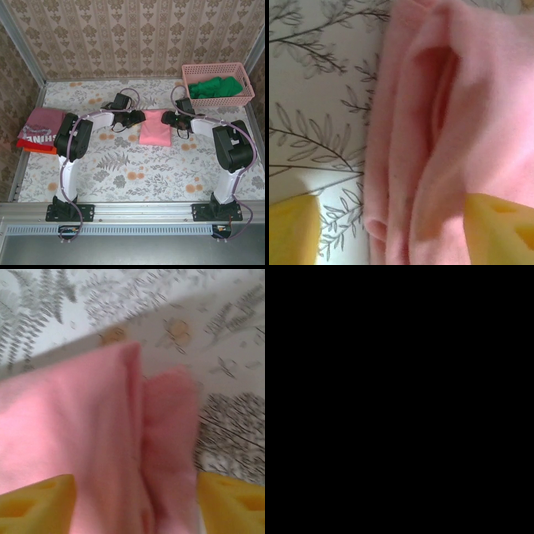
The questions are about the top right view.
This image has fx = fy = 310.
The shirt located at [509, 111] — how much sideways and how much up or down to line up?
Relative to where the gripper currently aims, the shirt located at [509, 111] lies 0.034 meters right and 0.029 meters up.
Tell me the along-axis distance from the gripper's tips to the shirt located at [509, 111].
In the pointing direction, the distance still to close between the jaws and the shirt located at [509, 111] is 0.009 meters.
